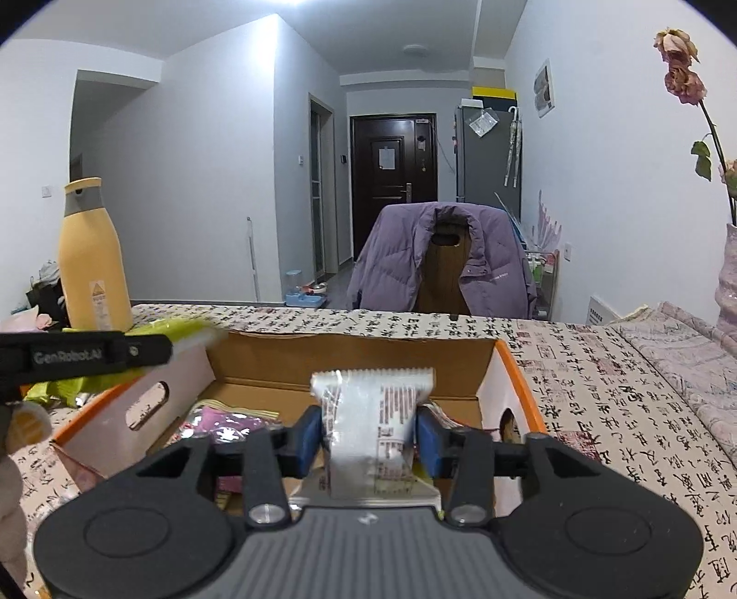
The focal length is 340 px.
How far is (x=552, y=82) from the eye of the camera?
1381 millimetres

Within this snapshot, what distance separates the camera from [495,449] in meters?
0.087

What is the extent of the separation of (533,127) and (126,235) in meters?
3.870

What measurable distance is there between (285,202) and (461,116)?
168.1cm

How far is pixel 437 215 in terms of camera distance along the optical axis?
3.372ft

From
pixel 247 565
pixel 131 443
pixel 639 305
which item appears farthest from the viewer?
pixel 639 305

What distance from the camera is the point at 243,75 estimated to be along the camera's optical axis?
2.117m

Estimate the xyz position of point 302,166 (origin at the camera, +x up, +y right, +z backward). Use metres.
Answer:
(1.596, -0.636, -2.963)

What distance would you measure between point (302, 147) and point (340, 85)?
1.678 meters

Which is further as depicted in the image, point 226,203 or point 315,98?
point 315,98

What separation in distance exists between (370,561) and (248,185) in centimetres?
290.7

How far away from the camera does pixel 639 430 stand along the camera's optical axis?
258 millimetres

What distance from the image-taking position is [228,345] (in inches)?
14.11

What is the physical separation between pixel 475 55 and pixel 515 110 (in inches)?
41.84

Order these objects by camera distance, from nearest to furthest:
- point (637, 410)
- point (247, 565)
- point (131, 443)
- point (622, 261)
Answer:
point (247, 565) → point (131, 443) → point (637, 410) → point (622, 261)

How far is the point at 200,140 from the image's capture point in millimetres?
2381

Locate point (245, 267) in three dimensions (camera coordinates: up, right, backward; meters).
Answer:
(0.556, -1.054, -2.760)

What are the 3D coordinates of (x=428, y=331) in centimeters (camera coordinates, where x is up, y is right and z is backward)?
(0.3, 9.0, -51.8)

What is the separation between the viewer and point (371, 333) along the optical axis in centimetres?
51.2

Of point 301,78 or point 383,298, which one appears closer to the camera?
point 383,298

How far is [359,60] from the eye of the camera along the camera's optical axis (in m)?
3.104

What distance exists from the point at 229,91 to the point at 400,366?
303.2cm

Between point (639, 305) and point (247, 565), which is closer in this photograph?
point (247, 565)
